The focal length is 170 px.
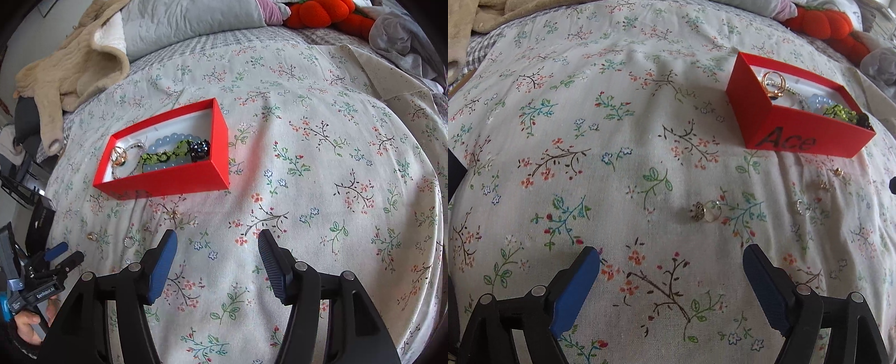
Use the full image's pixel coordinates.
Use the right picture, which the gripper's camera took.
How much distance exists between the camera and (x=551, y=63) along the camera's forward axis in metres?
0.211

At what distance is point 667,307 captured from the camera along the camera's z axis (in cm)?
10.8

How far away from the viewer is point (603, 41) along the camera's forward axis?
28.0cm

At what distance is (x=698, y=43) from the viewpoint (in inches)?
12.45

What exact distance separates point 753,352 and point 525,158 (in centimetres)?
22.4

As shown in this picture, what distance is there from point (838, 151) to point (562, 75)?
1.136 feet

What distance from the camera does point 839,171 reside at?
0.180m

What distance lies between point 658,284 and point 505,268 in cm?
10.7

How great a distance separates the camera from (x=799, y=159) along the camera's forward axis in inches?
7.35

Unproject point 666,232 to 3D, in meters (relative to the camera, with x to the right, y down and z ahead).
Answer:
(-0.004, 0.029, 0.135)

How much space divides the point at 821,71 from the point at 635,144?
0.511 metres

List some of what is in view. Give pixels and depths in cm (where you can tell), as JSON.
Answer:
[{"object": "red box", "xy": [792, 140], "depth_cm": 17.3}, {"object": "gold ring", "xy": [772, 82]}, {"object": "small silver ring", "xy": [803, 206]}, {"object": "flower-topped ring", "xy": [706, 212]}]

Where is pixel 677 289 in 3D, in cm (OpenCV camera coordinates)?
(0.3, 6.2, 11.6)

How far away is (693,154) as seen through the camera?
0.167 meters

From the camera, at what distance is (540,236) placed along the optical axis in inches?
4.53

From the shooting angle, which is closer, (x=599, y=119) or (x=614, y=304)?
(x=614, y=304)

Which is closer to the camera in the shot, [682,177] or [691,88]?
[682,177]
